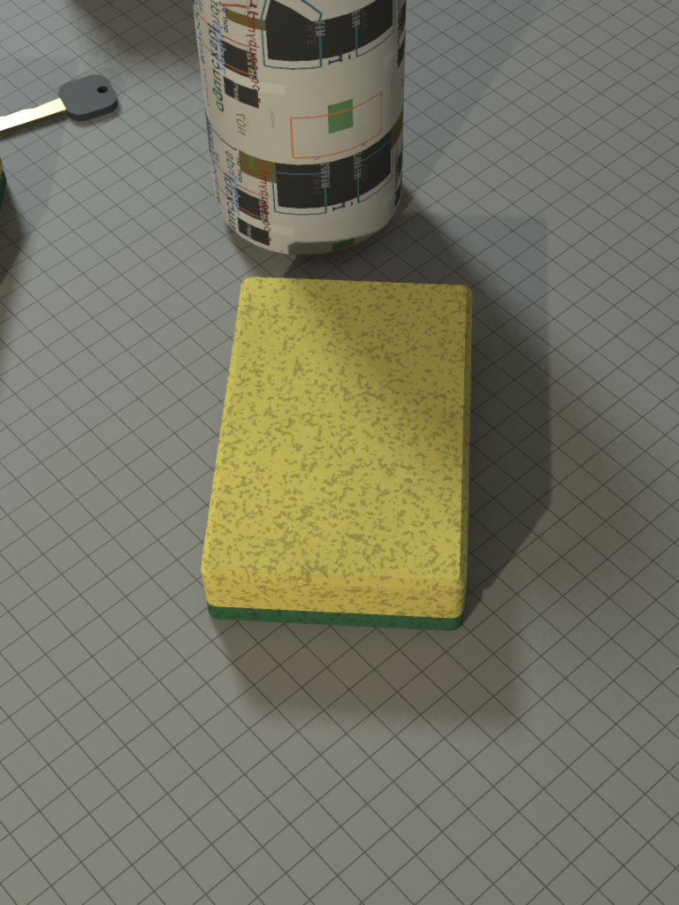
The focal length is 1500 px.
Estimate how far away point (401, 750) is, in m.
0.389
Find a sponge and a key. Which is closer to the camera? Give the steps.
Sponge: pixel (344, 457), depth ~ 41.5 cm
Key: pixel (71, 102), depth ~ 53.6 cm
Depths: 41.5 < 53.6
Closer: sponge
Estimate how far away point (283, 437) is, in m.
0.420
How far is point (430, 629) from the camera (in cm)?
40.9
